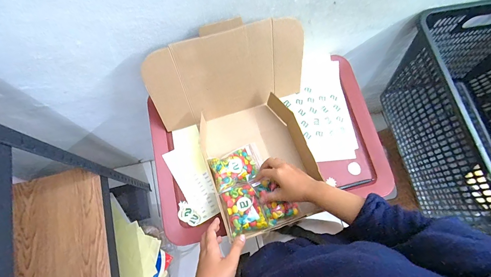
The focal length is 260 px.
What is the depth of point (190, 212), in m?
0.555
